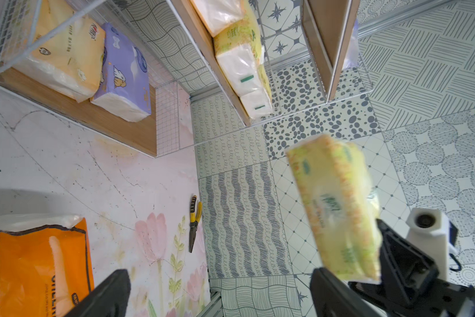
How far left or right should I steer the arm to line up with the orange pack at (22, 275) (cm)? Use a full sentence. For the fingers to line up with the orange pack at (22, 275), the hand should shift 17.3 centimetres to the left.
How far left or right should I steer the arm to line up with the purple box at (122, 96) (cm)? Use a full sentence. For the fingers to line up with the purple box at (122, 96), the hand should shift 16.9 centimetres to the left.
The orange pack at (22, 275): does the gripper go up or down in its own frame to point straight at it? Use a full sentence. For pointing at the orange pack at (22, 275), the required vertical shift in the gripper's frame is down.
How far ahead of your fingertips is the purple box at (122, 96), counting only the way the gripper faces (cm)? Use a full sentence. In the gripper's forward direction, the gap from the tips to the purple box at (122, 96) measures 29.4 centimetres.
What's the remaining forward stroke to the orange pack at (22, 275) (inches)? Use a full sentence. To be level with the orange pack at (22, 275), the gripper must still advance 2.0 inches.
